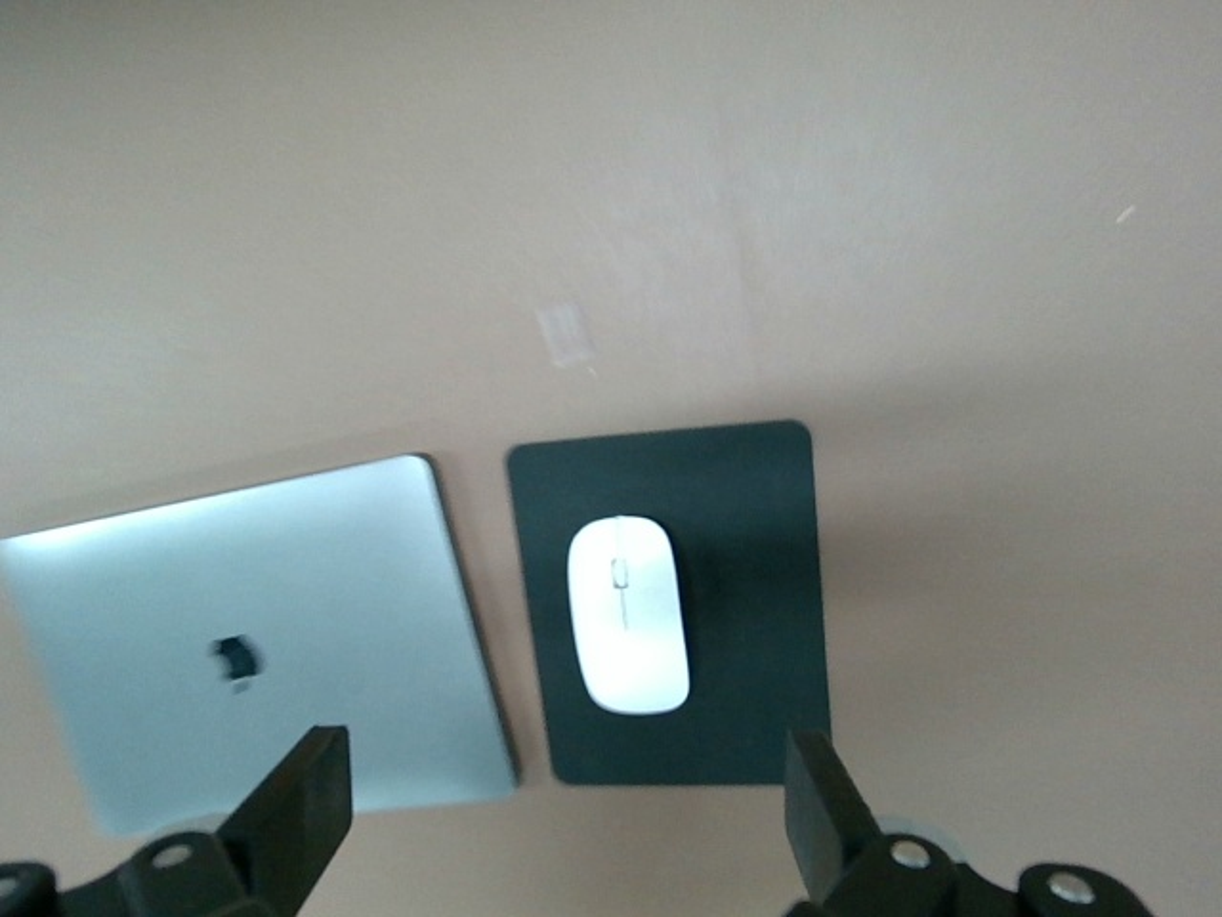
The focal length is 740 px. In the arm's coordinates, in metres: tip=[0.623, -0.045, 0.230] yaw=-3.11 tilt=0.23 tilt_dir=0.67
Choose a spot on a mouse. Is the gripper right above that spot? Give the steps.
Mouse: at (631, 612)
Spot straight below the gripper: (681, 483)
Offset right in the image ≈ -0.025 m
Offset up in the image ≈ -0.068 m
Image right, in the arm's axes = (cos(yaw), sin(yaw)) = (cos(-3.11), sin(-3.11)) = (-1.000, -0.032)
Image up, in the arm's axes = (-sin(yaw), cos(yaw)) = (0.032, -1.000)
Move = offset right × image right + offset up × image up = -0.025 × (-1.000, -0.032) + (-0.068) × (0.032, -1.000) = (0.023, 0.069) m
Target = tip + move = (0.623, -0.045) + (0.023, 0.069) = (0.646, 0.024) m
Distance to move = √(0.023² + 0.069²) = 0.073 m
Lined up (within 0.02 m)? 0.073 ≥ 0.02, so no
